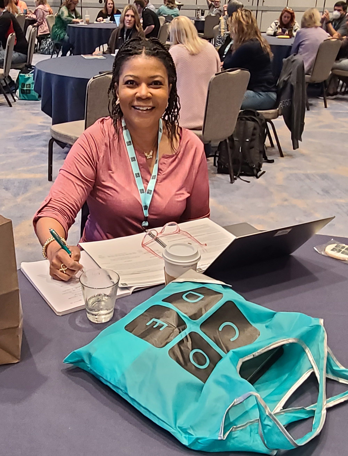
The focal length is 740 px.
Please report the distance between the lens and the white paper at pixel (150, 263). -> 1895 mm.
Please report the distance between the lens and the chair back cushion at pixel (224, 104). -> 3890 mm.
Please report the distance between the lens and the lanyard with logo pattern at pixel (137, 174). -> 2221 mm.
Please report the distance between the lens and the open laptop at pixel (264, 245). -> 1842 mm.
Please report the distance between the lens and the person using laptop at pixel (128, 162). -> 2217 mm.
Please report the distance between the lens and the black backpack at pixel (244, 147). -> 4408 mm.
